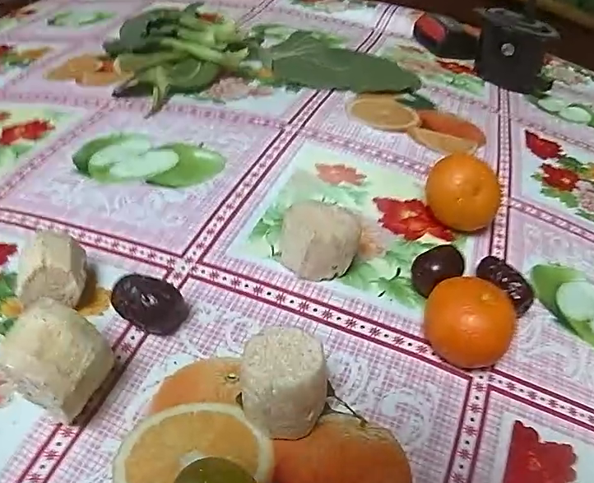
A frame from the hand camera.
> How far does pixel x=227, y=397 lie from the point of view of this shot? Round it. Spell it out.
sixteen centimetres
> Between pixel x=516, y=274 and pixel x=217, y=12, which is at greater depth?
pixel x=217, y=12
> If you stretched a string from pixel x=233, y=164 straight to pixel x=516, y=274, how long would it be? Round it. Spell it out.
fourteen centimetres
> How much distance separates the camera from pixel x=233, y=164? Round it. Spell it out.
twenty-five centimetres
> i need the depth for pixel x=568, y=179
Round it. Spell it out.
twenty-nine centimetres
> Judging from the image, how far is pixel x=227, y=397 from pixel x=566, y=314? Round it. Spell it out.
fifteen centimetres
> Work out which of pixel x=540, y=242 and pixel x=566, y=314 is closer to the camera.
pixel x=566, y=314
> What's the spatial distance between pixel x=540, y=242 and pixel x=568, y=179? Round it. Spell it out.
eight centimetres
